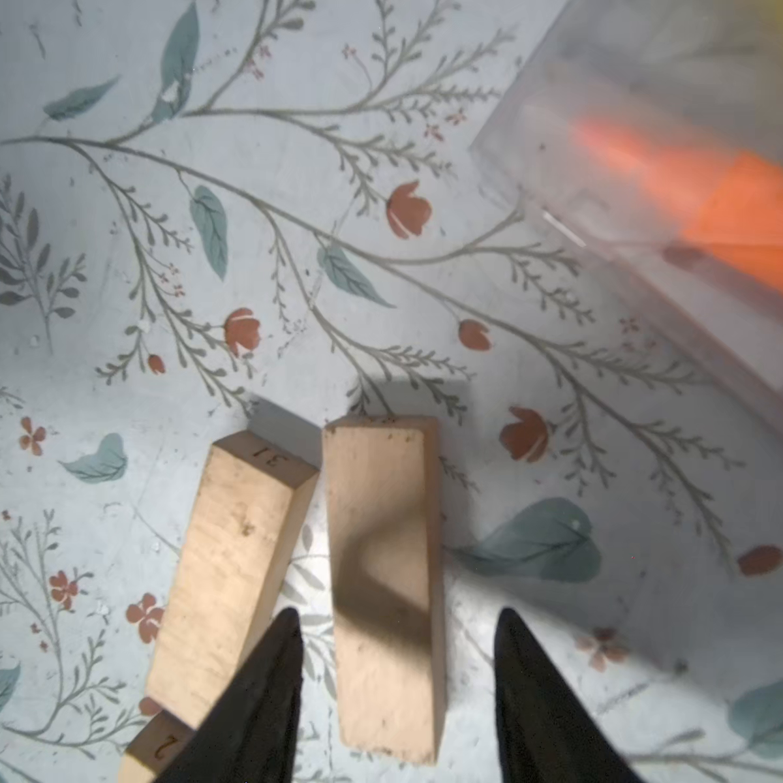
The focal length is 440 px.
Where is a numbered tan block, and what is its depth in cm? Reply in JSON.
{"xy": [258, 485], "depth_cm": 10.6}
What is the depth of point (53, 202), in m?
0.132
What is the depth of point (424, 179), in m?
0.101
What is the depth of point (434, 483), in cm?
10.3
